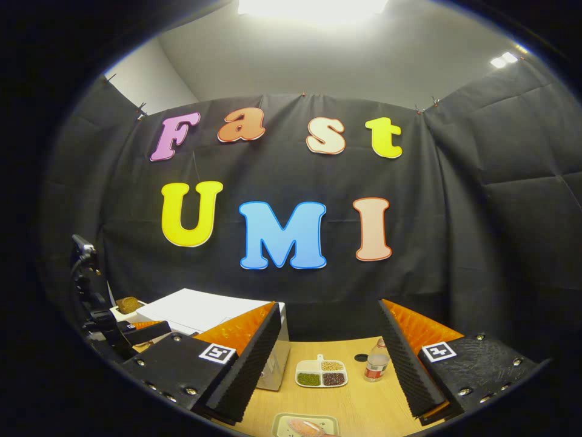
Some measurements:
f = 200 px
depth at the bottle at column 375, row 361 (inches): 12.4
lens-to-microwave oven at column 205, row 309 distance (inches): 19.0
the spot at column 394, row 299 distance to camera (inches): 26.7
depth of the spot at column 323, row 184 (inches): 29.5
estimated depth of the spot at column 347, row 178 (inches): 29.4
